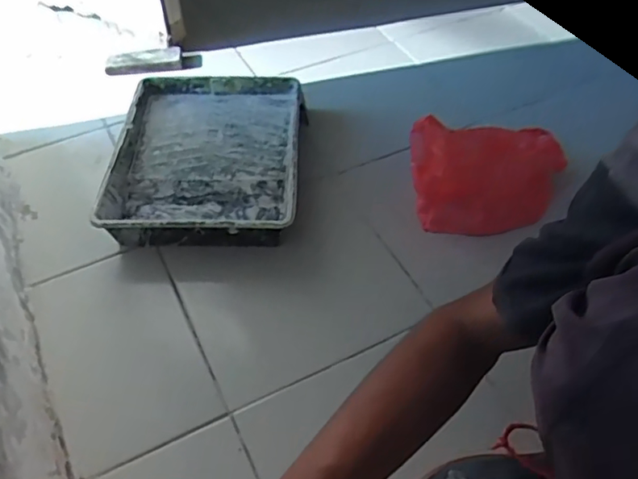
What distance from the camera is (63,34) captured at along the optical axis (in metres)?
1.176

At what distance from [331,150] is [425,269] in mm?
255

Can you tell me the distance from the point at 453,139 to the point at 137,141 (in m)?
0.505

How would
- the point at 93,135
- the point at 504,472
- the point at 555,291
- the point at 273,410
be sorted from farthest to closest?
1. the point at 93,135
2. the point at 273,410
3. the point at 504,472
4. the point at 555,291

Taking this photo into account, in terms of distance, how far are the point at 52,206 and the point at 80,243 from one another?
75 millimetres

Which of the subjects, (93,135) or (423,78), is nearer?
(93,135)

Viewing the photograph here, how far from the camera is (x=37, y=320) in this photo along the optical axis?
76.2 cm

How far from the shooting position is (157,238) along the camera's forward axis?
0.817 meters

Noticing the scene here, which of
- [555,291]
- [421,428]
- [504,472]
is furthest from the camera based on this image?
[504,472]

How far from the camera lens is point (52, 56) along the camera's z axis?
112.6cm

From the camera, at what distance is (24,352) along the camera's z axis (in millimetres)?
667

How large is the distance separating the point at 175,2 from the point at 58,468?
0.888 metres

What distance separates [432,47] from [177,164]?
60.7 centimetres

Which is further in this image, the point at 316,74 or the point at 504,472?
the point at 316,74

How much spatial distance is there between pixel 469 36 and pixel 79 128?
0.812m

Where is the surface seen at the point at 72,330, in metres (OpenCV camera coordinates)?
(-0.347, 0.128, 0.790)

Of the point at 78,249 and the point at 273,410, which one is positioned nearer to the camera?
the point at 273,410

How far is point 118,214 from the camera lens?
83.7 centimetres

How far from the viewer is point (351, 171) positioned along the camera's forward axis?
3.012 ft

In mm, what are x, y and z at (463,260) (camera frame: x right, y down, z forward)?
(223, 32, 866)

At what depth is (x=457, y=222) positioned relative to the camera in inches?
32.93

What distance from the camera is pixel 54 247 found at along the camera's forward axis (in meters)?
0.865

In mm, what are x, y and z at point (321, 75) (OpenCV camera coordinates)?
(5, -348, 1191)
